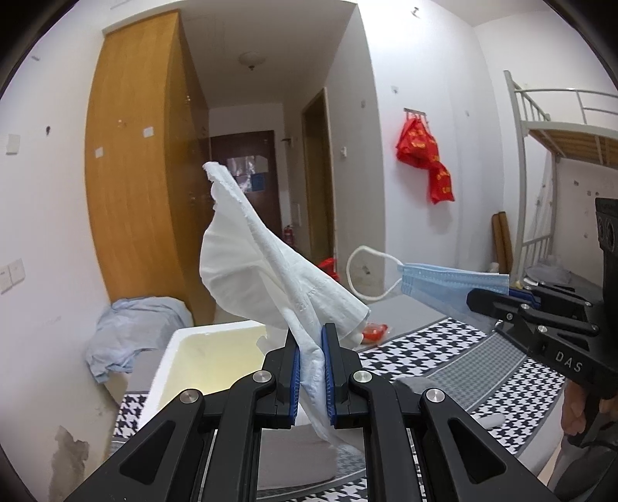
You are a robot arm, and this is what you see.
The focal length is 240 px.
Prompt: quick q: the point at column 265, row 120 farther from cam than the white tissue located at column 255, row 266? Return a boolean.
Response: true

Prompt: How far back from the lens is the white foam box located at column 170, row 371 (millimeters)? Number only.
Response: 209

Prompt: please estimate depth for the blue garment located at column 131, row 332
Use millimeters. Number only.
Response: 918

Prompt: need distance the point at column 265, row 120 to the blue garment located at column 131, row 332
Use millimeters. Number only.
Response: 3611

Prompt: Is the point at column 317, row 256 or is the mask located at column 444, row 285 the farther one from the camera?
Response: point at column 317, row 256

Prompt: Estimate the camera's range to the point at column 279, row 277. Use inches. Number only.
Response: 4.2

